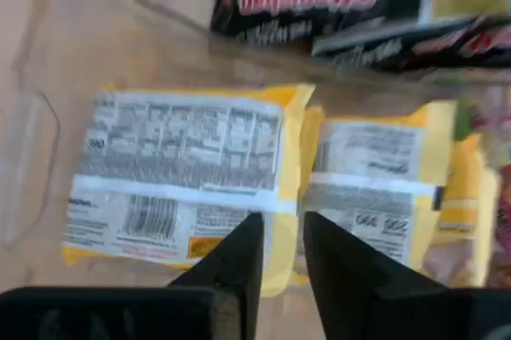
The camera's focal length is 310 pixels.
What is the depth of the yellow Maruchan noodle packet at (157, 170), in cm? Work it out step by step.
Real span ≈ 13.3 cm
Endpoints: (80, 160), (298, 191)
Span in the image = √((298 − 80)² + (191 − 160)²) = 220 px
Distance = focal length × real span ÷ span in the image = 310 × 13.3 ÷ 220 = 18.7 cm
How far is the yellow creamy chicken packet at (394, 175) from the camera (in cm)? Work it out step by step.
Real span ≈ 7.8 cm
Endpoints: (316, 157), (440, 186)
Span in the image = √((440 − 316)² + (186 − 157)²) = 127 px
Distance = focal length × real span ÷ span in the image = 310 × 7.8 ÷ 127 = 19.0 cm
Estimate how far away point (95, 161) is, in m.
0.185
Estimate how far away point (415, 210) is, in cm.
18.7
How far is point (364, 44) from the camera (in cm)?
22.1
